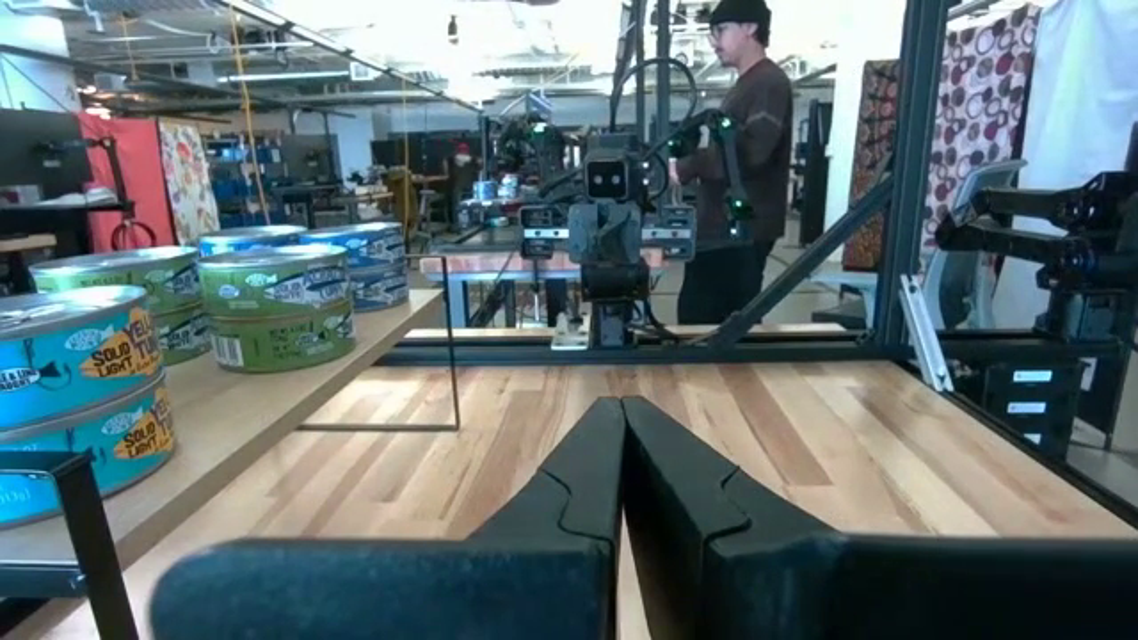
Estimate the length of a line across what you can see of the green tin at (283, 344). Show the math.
Real span: about 3.2 cm
Endpoints: (280, 317), (286, 370)
Span in the image = sqrt((286 - 280)^2 + (370 - 317)^2) = 53 px
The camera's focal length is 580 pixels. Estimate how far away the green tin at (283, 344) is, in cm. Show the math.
Depth = focal length * real span / span in the image = 580 * 3.2 / 53 = 35.0 cm
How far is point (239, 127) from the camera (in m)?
4.564
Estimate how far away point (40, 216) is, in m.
3.513
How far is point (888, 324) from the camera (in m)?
0.751
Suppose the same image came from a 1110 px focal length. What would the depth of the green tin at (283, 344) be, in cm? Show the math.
Depth = focal length * real span / span in the image = 1110 * 3.2 / 53 = 67.0 cm
